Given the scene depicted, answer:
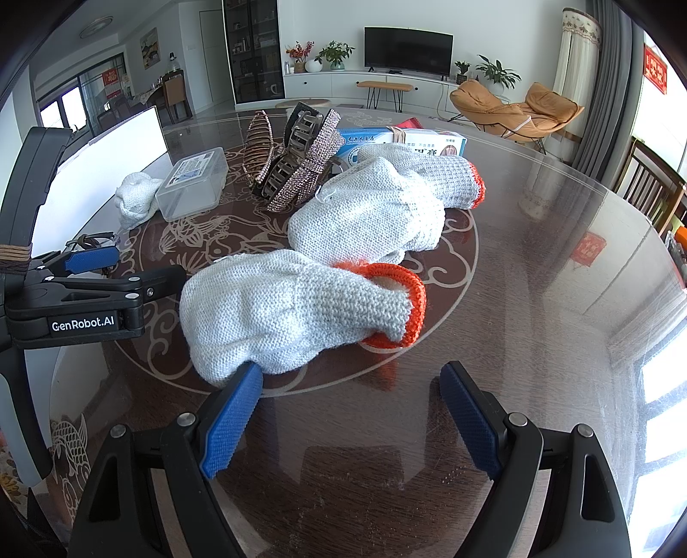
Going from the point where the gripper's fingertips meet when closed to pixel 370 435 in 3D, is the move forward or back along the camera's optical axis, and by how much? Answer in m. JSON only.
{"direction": "back", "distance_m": 0.028}

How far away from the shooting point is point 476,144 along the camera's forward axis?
0.310m

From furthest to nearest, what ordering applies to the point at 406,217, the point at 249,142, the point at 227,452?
the point at 249,142 > the point at 406,217 > the point at 227,452

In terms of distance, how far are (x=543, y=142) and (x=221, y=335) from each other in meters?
2.647

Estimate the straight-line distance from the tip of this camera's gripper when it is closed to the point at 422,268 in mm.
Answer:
75

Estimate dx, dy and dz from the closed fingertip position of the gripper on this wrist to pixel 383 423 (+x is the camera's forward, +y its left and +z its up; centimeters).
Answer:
(-2.5, -1.5, -2.0)

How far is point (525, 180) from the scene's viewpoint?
9.86 inches

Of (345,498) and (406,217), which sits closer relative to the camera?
(345,498)

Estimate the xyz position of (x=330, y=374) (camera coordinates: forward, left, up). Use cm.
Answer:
(11.9, 0.8, -3.7)

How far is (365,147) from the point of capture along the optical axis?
0.181m

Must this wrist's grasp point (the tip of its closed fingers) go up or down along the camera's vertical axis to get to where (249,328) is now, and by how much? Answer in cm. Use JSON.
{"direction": "up", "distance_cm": 2.4}

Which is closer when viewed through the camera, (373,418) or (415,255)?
(373,418)

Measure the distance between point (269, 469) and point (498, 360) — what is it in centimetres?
12.2

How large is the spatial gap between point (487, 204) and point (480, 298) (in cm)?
11.7

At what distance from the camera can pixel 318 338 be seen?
10.2 cm

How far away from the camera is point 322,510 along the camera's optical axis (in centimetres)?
8.1

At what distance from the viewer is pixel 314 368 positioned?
0.397ft

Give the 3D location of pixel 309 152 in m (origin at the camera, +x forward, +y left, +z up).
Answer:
(0.161, 0.026, 0.097)

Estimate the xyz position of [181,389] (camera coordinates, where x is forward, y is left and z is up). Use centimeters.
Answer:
(11.2, 8.6, -5.0)

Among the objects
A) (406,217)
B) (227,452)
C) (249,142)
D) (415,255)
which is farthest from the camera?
(249,142)

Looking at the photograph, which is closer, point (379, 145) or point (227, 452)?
point (227, 452)

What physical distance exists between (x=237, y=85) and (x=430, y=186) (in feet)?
12.151

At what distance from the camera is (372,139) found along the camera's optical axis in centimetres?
20.3

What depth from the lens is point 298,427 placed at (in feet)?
0.341

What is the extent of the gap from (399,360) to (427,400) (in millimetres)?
24

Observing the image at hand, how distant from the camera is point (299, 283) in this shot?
10.1 cm

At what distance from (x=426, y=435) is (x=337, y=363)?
5.4cm
